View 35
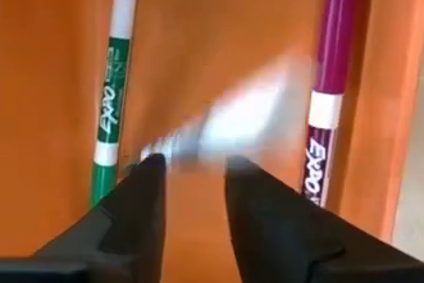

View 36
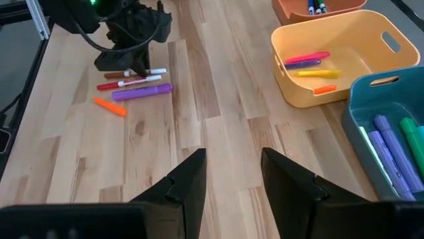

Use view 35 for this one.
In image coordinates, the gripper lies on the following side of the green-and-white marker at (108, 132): right.
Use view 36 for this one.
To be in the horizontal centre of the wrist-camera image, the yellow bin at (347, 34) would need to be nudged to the left.
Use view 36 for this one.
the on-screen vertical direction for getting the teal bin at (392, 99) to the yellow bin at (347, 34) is up
